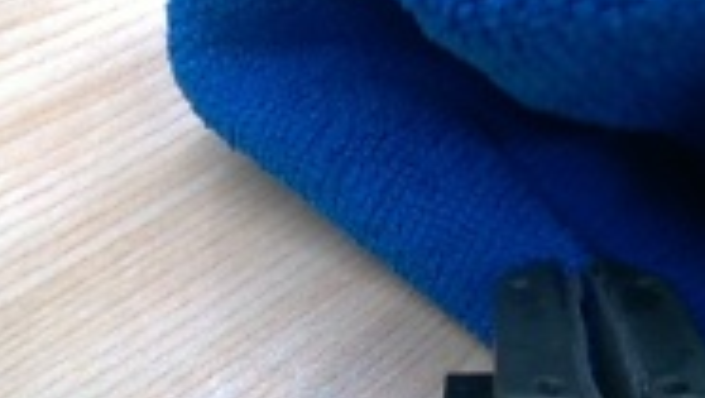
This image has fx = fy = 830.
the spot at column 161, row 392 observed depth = 11.6cm
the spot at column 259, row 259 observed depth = 12.7cm
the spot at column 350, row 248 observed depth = 12.7cm
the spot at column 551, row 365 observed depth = 7.7cm
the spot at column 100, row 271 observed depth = 12.8cm
